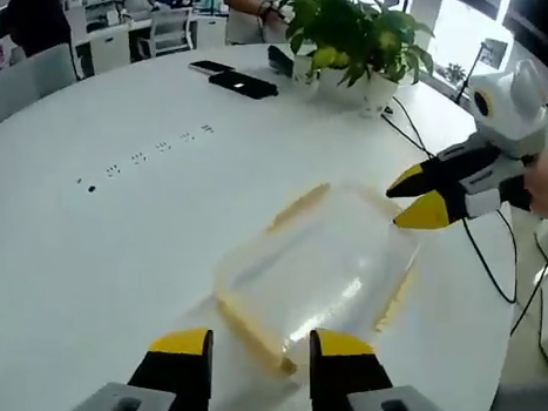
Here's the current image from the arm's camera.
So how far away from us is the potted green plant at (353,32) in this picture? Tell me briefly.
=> About 40.3 centimeters from the camera.
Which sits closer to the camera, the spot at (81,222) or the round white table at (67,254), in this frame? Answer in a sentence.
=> The round white table at (67,254) sits closer.
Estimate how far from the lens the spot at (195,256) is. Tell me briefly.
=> 23.0 centimeters or so.
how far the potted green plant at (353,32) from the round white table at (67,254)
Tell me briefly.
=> 60.4 centimeters or so.
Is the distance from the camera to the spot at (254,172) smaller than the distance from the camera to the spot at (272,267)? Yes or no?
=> No.
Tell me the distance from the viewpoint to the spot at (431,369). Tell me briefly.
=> 17.9 centimeters.
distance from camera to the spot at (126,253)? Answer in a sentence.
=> It's roughly 21.6 centimeters from the lens.
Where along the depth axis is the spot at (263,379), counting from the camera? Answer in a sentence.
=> It's about 16.3 centimeters away.
